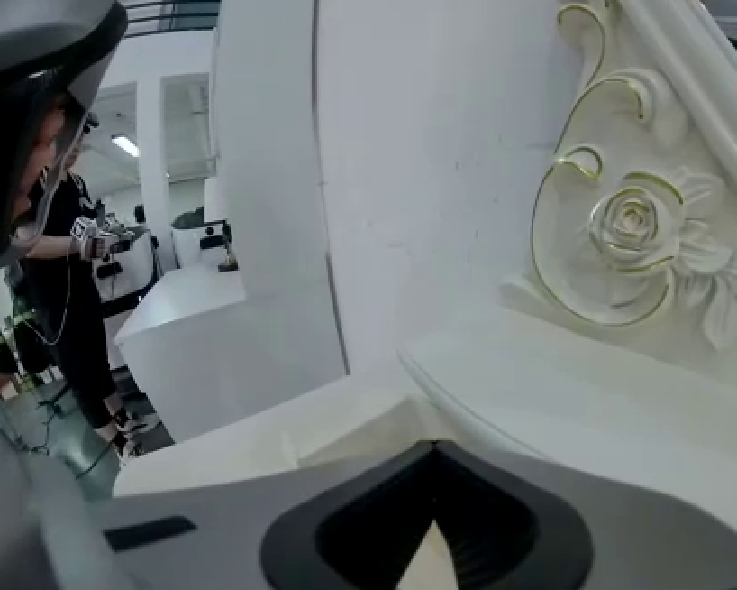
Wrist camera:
[INFO] the moulded rose located at (x=631, y=219) compared to point (x=258, y=255), nearer: The moulded rose located at (x=631, y=219)
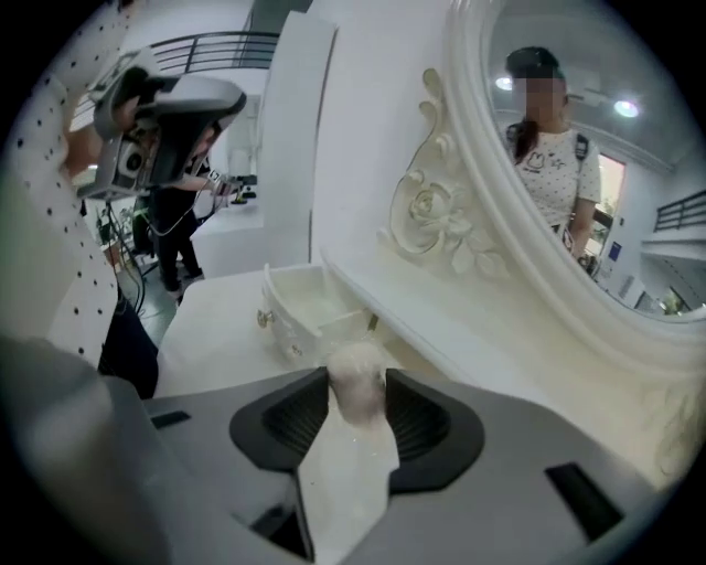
[INFO] the drawer located at (x=313, y=309) compared to the sponge located at (x=360, y=388), nearer: The sponge
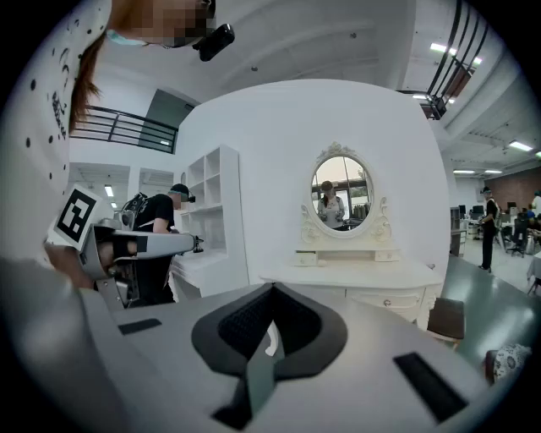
[INFO] point (x=227, y=122) compared to point (x=232, y=215), nearer: Point (x=232, y=215)
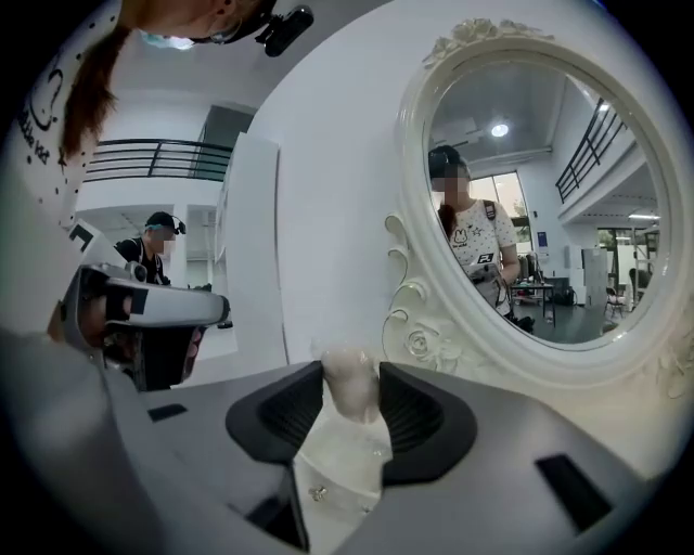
[INFO] point (x=357, y=245) compared to point (x=419, y=207), nearer: Point (x=419, y=207)
